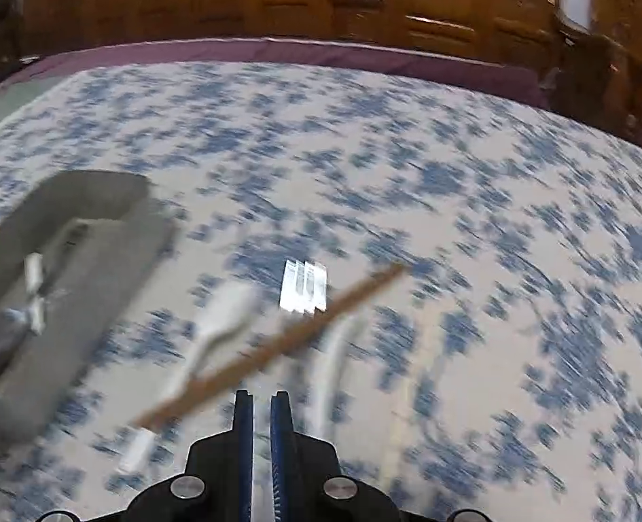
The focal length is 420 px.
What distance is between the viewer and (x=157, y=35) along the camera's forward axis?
127.0cm

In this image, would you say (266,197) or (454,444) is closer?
(454,444)

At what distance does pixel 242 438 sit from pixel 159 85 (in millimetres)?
633

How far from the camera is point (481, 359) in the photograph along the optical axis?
246mm

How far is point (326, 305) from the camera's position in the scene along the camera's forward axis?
274mm

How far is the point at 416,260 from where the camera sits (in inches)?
12.07

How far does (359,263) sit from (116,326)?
17.7cm

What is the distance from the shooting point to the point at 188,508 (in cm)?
6.6

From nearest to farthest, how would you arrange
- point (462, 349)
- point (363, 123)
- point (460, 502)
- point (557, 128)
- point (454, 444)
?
point (460, 502)
point (454, 444)
point (462, 349)
point (363, 123)
point (557, 128)

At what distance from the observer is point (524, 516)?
17.4 cm

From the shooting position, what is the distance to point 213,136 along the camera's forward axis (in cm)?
44.5

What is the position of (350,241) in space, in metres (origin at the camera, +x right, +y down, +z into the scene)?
(0.022, -0.015, 0.319)

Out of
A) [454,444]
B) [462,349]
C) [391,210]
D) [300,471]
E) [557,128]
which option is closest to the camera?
[300,471]

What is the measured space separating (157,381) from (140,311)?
0.059 meters

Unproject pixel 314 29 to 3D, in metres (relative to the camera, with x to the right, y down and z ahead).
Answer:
(0.005, -0.707, 1.143)

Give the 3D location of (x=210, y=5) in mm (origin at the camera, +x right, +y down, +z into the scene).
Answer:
(-331, -867, 1178)

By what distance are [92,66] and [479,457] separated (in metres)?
1.450

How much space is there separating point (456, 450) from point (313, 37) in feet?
4.067

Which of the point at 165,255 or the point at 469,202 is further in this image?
the point at 469,202

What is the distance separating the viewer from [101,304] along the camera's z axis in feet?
0.793

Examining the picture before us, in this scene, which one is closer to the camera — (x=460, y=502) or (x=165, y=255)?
(x=460, y=502)

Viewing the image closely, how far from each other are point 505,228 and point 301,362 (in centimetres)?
21.6

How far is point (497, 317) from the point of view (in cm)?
27.0
